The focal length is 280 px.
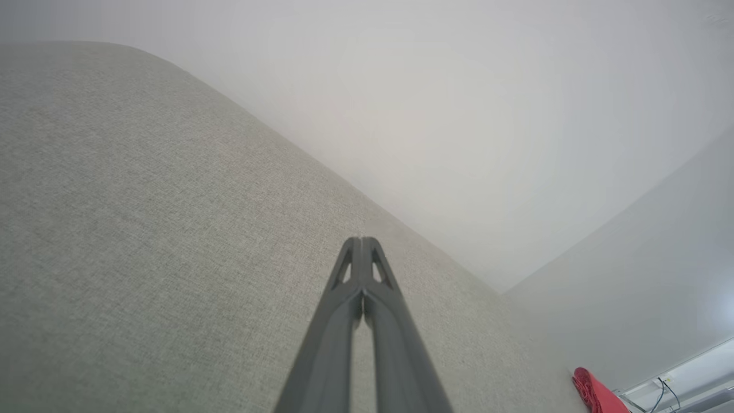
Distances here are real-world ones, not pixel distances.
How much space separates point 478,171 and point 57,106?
2.209 feet

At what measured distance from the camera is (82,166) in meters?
0.207

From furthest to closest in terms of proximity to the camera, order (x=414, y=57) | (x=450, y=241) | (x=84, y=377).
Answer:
1. (x=450, y=241)
2. (x=414, y=57)
3. (x=84, y=377)

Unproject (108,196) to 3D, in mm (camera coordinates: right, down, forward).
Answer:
(-193, 0, 203)

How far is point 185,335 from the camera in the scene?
17.3 centimetres

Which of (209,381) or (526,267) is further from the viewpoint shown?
(526,267)

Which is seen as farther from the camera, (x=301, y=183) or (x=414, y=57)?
(x=414, y=57)

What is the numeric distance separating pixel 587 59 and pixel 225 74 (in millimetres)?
710

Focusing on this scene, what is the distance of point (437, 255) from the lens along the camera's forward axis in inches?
18.65

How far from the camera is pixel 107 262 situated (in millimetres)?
173

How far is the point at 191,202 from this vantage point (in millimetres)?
244

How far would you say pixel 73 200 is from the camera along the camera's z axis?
186 millimetres

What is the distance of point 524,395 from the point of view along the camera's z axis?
336 millimetres

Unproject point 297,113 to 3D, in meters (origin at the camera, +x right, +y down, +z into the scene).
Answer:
(-0.149, -0.179, 0.598)

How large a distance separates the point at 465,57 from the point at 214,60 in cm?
49.5

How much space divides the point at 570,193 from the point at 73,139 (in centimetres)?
85.1

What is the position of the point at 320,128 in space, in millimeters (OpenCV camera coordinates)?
(-102, -149, 612)

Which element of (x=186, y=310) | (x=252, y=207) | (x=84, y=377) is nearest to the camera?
(x=84, y=377)

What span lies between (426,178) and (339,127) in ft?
0.755

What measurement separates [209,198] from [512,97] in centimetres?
57.4

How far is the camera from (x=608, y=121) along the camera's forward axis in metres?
0.581

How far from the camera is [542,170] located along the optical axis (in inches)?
25.17

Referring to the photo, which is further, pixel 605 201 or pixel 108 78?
pixel 605 201
